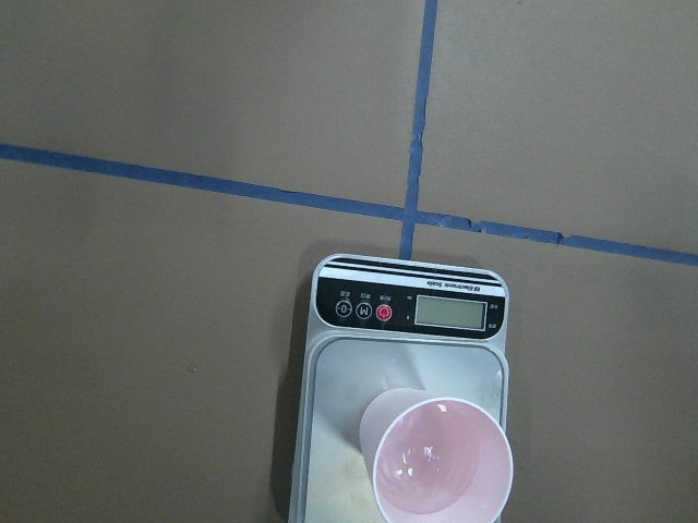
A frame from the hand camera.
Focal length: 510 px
Prompt: Tell me which of the spot at pixel (543, 495) and the spot at pixel (354, 503) is more distant from the lens.
Response: the spot at pixel (543, 495)

Prompt: From the camera, how far is the spot at pixel (113, 464), in meters?
Response: 0.34 m

Prompt: what is distance of the spot at pixel (251, 374) to the camera
I need it in meters.
Response: 0.36 m

Prompt: How far is the spot at pixel (543, 495) away from the spot at pixel (290, 122), in meters?
Response: 0.35 m

Prompt: Compute the depth of the spot at pixel (541, 291) in camera coordinates. I need it in meters.
Response: 0.41 m

